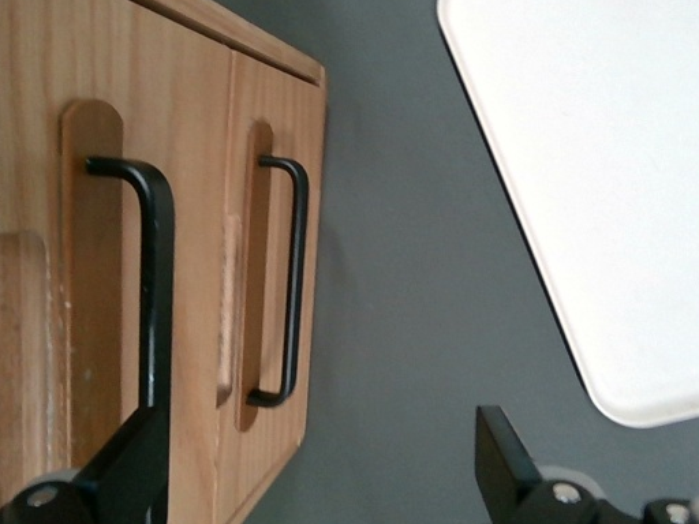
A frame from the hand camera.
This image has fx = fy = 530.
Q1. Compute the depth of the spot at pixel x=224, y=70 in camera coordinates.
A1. 11.2 in.

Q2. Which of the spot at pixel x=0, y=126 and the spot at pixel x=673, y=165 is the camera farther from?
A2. The spot at pixel x=673, y=165.

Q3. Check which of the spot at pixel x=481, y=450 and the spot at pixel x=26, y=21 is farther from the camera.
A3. The spot at pixel x=26, y=21.

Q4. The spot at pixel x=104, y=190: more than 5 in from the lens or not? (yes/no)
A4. Yes.

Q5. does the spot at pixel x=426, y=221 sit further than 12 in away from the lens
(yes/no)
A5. Yes.

